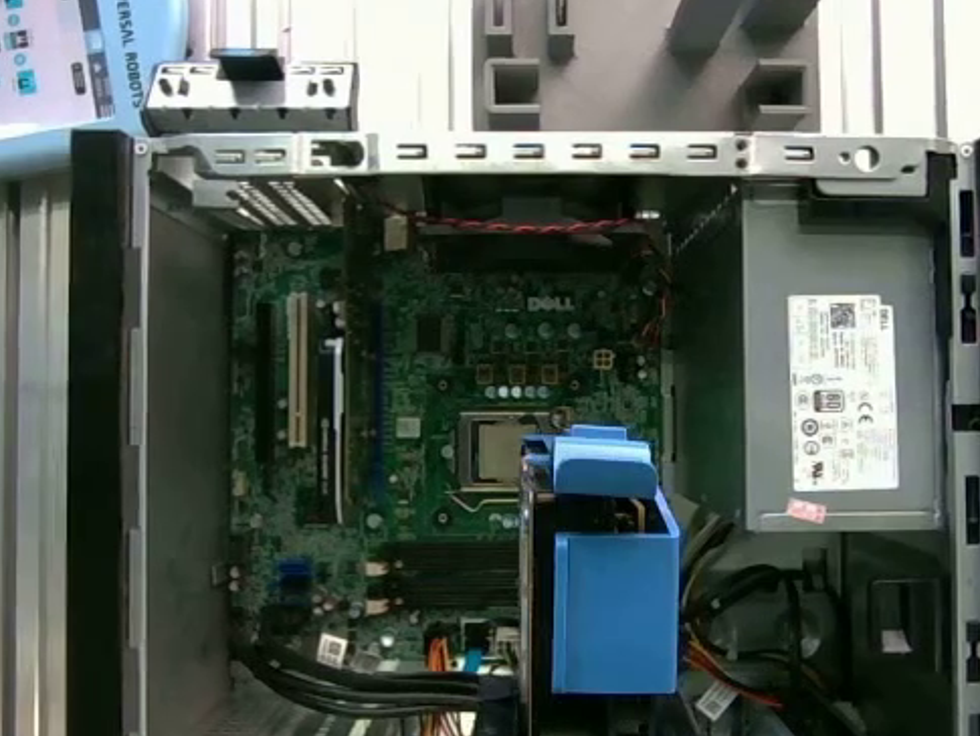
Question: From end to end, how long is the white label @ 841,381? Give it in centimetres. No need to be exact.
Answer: 8 cm

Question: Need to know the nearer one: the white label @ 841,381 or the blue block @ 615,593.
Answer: The blue block

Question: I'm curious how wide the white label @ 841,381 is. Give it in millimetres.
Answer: 42 mm

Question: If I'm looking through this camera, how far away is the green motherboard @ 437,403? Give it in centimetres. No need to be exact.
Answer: 45 cm

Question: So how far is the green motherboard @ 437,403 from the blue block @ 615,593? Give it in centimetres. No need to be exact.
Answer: 34 cm

